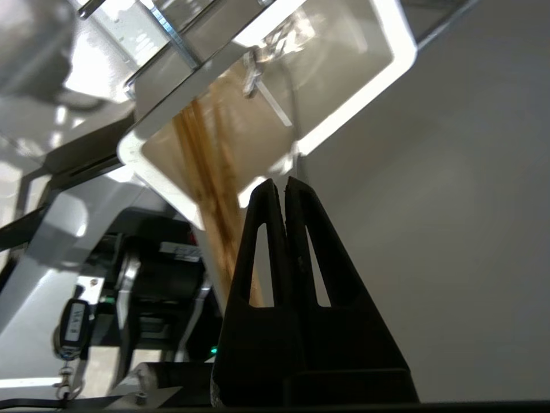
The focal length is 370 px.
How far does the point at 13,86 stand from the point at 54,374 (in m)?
0.53

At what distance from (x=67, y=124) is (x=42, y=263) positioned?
0.28 meters

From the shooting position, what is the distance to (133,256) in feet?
2.14

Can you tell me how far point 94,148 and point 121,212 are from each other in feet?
0.77

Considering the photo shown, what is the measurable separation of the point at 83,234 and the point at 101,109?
279 mm

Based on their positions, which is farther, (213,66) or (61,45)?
(61,45)

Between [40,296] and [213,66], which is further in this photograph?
[40,296]

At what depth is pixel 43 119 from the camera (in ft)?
2.21

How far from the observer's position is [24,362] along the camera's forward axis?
0.61m

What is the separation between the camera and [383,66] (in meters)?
0.22

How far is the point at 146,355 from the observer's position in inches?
27.33

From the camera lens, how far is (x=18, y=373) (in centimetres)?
61.9

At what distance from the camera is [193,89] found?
0.20 metres

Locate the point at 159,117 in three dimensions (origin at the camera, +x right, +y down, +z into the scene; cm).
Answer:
(-6.6, -5.0, 20.6)

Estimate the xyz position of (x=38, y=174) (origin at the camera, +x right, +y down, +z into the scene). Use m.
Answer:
(-0.474, -0.064, 0.711)

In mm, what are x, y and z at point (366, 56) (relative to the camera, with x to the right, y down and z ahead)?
(57, -95, 240)

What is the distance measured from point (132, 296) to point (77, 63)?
44.4 centimetres

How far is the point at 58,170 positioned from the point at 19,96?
5.85 inches

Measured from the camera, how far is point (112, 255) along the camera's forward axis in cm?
63.0

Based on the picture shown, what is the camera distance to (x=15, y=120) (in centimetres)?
65.9
